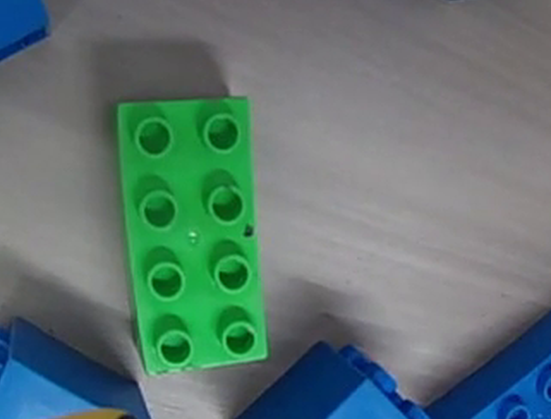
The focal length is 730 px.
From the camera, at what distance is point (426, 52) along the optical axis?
0.201 m

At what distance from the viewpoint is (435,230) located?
210mm

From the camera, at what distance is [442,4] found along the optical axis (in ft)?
0.658

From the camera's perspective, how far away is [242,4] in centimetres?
18.2

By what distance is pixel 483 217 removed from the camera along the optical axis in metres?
0.215

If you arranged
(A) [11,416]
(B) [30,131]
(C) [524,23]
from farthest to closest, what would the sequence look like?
(C) [524,23] > (B) [30,131] > (A) [11,416]

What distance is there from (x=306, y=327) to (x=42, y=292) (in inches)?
2.88

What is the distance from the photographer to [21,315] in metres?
0.174

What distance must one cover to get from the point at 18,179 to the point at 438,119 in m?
0.119

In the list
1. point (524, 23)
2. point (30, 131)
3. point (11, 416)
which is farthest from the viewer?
point (524, 23)

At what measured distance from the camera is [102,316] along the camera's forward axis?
0.593 ft

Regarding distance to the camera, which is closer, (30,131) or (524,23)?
(30,131)

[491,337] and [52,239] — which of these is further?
[491,337]

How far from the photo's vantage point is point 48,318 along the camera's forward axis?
0.176m

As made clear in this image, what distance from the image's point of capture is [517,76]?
21.3 cm

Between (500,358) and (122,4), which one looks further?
(500,358)

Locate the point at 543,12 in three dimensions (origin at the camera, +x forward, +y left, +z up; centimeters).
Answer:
(21.3, -8.4, 6.2)

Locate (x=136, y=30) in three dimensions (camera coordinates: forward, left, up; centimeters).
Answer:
(17.4, 3.6, 4.3)

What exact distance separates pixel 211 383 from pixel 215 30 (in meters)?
0.093

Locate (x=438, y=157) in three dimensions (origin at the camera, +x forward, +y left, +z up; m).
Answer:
(0.207, -0.047, 0.015)

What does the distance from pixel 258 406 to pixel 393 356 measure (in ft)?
0.146

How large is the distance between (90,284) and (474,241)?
0.375 feet

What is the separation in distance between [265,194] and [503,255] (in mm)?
81
